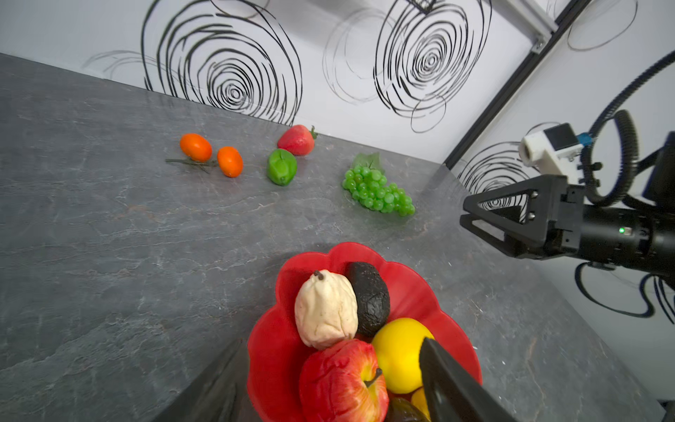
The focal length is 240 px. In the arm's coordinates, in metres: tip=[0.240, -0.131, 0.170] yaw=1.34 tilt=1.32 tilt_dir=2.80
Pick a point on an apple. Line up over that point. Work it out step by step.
Apple: at (343, 383)
Going straight down, the gripper lands at: (265, 412)
Offset right in the image ≈ 0.052 m
Offset up in the image ≈ 0.016 m
Image right, in the arm's axes = (cos(yaw), sin(yaw)) = (cos(1.34), sin(1.34)) = (0.229, 0.973)
Image up, in the arm's axes = (-sin(yaw), cos(yaw)) = (-0.973, 0.229)
Move = offset right · image right + offset up · image up = 0.052 · (0.229, 0.973) + 0.016 · (-0.973, 0.229) = (-0.004, 0.054) m
New position = tip + move = (0.240, -0.131) + (-0.004, 0.054) = (0.236, -0.077) m
Distance to move = √((-0.004)² + 0.054²) = 0.054 m
Lined up before moving (within 0.02 m)? 0.054 ≥ 0.02, so no
